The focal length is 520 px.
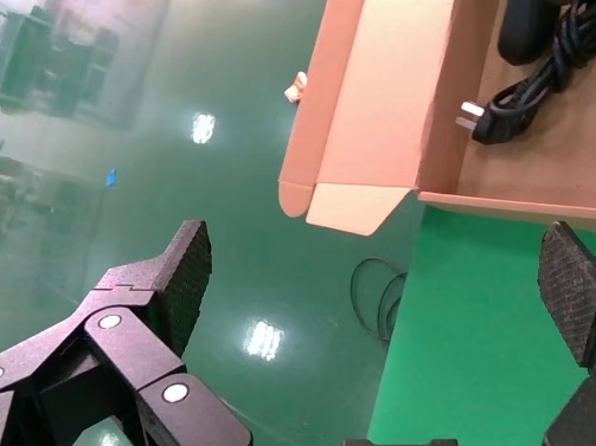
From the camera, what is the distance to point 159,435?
8.7cm

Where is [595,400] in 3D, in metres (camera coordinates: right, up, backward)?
(0.048, -0.029, -0.079)

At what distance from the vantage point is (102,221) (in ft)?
7.839

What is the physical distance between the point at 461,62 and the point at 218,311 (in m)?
1.403

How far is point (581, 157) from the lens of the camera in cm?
36.3

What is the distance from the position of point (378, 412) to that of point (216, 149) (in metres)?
1.585

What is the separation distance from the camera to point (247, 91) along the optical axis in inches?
74.47

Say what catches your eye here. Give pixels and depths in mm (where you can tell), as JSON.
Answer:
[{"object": "coiled thick black power cord", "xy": [563, 46]}, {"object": "small black oval mouse", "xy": [521, 10], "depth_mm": 380}]

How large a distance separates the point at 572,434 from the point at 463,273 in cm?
35.2

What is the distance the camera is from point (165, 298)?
0.123 m

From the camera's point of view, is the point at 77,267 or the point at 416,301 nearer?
the point at 416,301

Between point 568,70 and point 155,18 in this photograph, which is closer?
point 568,70

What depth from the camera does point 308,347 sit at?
140.7 centimetres

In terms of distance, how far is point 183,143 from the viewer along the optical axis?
207.8cm

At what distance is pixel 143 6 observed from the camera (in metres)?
2.597

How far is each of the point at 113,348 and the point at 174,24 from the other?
8.154 ft

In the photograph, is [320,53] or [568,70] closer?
[568,70]

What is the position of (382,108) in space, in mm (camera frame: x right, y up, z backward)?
(80, 109, -480)
